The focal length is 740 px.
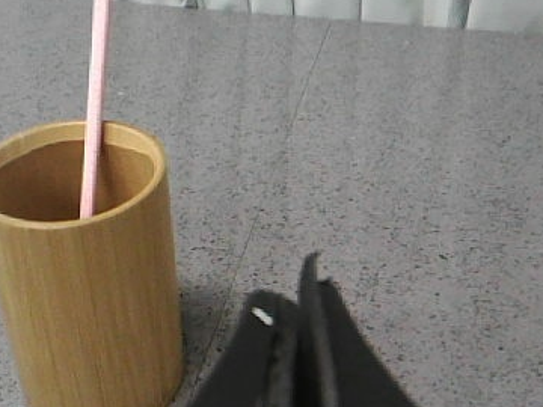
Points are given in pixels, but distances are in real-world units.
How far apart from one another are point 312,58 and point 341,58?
0.027 metres

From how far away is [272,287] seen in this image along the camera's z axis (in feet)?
1.465

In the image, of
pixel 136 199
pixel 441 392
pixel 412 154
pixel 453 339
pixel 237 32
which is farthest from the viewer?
pixel 237 32

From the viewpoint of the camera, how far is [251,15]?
77.5 centimetres

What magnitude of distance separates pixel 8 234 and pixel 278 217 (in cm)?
23.2

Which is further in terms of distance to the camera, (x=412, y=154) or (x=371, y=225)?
(x=412, y=154)

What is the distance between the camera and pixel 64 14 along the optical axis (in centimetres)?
78.1

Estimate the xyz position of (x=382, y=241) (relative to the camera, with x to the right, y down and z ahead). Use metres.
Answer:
(0.071, 0.025, 0.480)

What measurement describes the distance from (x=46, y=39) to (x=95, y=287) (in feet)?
1.597

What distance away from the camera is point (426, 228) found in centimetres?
49.0

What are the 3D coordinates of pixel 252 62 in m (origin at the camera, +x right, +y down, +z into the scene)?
(-0.018, -0.132, 0.686)

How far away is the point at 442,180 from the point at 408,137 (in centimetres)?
5.9

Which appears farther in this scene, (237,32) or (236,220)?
(237,32)

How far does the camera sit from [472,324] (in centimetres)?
42.2

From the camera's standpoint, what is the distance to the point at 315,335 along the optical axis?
9.7 centimetres

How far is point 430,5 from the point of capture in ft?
2.448

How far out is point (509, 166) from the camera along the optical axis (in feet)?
1.794

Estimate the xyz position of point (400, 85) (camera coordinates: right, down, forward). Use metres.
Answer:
(0.114, -0.105, 0.649)

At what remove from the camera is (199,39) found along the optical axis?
727 millimetres

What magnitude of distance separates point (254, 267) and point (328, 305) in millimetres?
356

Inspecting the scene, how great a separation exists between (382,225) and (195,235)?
0.123 m

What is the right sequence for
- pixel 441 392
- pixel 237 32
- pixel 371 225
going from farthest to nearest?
1. pixel 237 32
2. pixel 371 225
3. pixel 441 392

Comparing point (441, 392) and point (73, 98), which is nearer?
point (441, 392)
